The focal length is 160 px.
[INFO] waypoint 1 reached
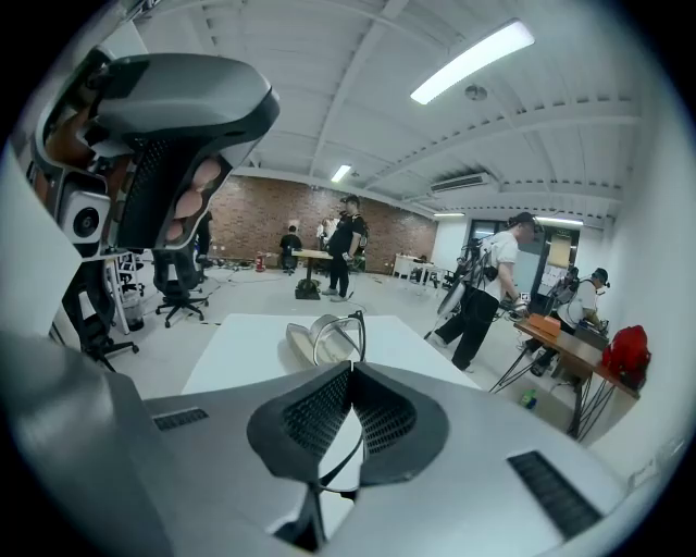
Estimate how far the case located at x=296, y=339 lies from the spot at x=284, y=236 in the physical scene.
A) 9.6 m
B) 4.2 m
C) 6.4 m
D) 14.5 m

B

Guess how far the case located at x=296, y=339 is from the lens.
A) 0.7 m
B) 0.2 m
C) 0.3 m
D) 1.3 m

C

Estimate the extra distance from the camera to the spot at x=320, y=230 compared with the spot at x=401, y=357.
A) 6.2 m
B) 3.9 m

B

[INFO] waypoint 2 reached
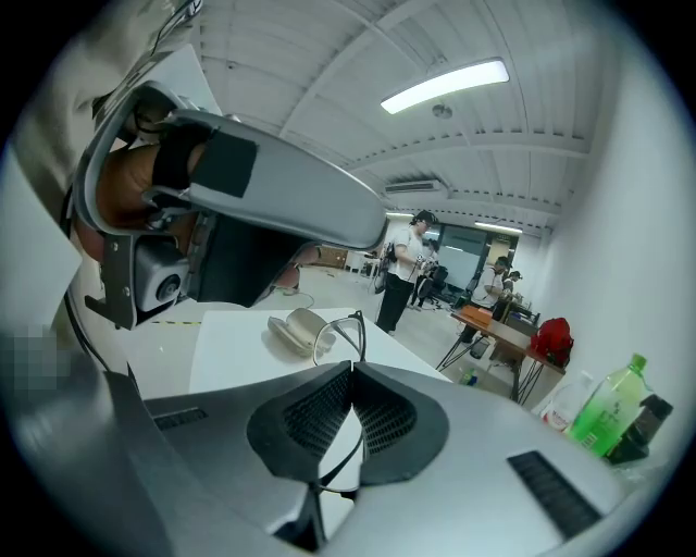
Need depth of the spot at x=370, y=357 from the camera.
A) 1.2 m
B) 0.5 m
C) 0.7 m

B

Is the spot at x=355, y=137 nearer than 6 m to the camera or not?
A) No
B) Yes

B

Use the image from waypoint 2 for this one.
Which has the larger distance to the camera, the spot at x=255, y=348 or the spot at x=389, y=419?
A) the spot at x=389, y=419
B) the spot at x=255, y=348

B

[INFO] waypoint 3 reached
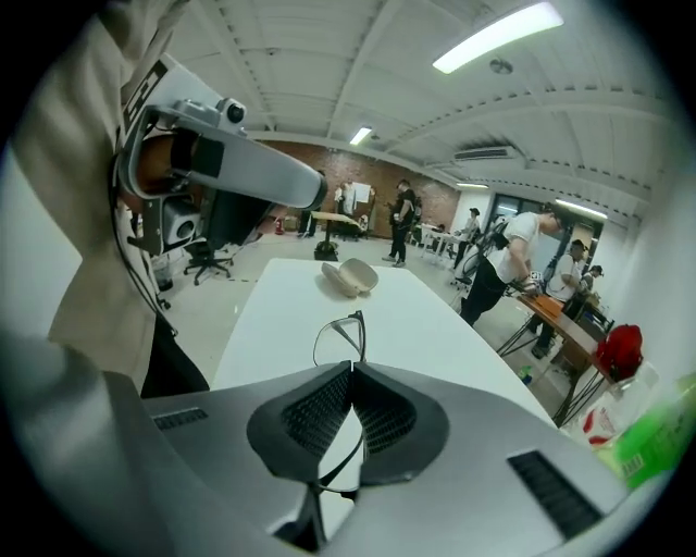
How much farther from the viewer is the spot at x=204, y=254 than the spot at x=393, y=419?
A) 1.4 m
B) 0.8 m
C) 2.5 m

A

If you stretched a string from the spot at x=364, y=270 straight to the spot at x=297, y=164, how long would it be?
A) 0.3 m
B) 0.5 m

B

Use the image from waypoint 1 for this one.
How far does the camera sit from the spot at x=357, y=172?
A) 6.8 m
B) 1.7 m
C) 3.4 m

C

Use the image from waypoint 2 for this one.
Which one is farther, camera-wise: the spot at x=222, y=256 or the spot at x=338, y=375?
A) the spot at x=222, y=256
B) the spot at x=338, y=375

A

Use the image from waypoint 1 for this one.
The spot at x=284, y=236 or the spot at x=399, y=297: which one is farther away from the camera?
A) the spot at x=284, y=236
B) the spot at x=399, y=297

A

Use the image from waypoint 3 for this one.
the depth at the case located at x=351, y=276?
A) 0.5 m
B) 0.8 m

A

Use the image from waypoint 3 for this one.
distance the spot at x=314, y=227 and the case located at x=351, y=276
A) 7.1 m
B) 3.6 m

B

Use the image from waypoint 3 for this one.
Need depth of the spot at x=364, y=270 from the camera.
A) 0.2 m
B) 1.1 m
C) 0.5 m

C

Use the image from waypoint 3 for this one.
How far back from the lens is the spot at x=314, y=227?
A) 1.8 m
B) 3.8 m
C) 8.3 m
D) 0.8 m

B

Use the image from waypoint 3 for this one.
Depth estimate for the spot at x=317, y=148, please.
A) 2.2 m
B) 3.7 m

B

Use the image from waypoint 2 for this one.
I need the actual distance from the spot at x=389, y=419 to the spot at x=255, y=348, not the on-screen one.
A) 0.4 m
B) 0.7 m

A

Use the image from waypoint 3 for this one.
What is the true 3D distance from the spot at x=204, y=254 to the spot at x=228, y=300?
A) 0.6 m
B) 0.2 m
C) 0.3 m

A

